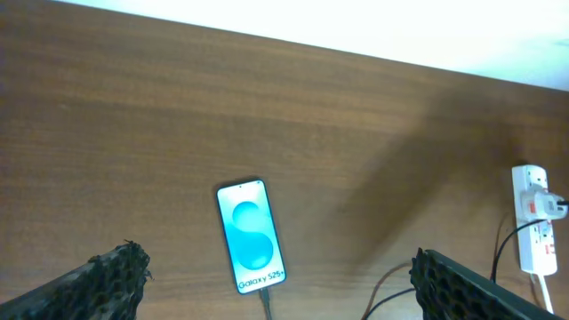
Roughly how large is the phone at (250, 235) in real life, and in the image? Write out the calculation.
True span ≈ 15.8 cm
Endpoints: (239, 183), (262, 287)
Span in pixels = √((262 - 239)² + (287 - 183)²) = 107 px
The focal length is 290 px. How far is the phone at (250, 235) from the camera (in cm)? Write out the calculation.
Depth = focal length · true span / span in pixels = 290 · 15.8 / 107 = 42.8 cm
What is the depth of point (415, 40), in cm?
50.8
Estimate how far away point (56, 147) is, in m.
0.40
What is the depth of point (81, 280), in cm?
7.1
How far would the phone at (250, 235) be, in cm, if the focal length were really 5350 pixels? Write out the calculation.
Depth = focal length · true span / span in pixels = 5350 · 15.8 / 107 = 790.0 cm
